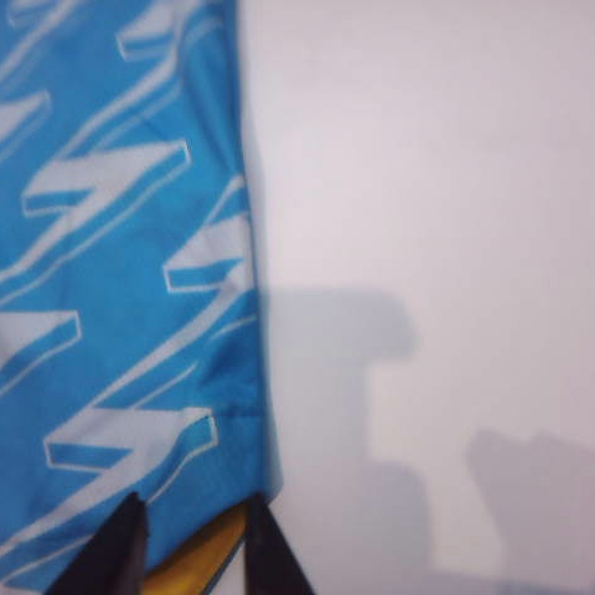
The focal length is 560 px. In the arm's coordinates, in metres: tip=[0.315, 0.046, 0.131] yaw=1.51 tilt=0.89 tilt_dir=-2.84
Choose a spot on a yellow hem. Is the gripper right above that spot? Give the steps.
Yellow hem: at (205, 555)
Where the gripper would land: (358, 484)
Error right in the picture ≈ -0.057 m
Error up in the picture ≈ -0.028 m
Picture right, in the arm's axes = (cos(yaw), sin(yaw)) = (cos(1.51), sin(1.51)) = (0.061, 0.998)
Picture up, in the arm's axes = (-sin(yaw), cos(yaw)) = (-0.998, 0.061)
Move = error right · picture right + error up · picture up = -0.057 · (0.061, 0.998) + (-0.028) · (-0.998, 0.061) = (0.024, -0.059) m
New position = tip + move = (0.315, 0.046) + (0.024, -0.059) = (0.339, -0.013) m
Distance to move = √(0.024² + (-0.059)²) = 0.064 m
Lined up (within 0.02 m)? 0.064 ≥ 0.02, so no
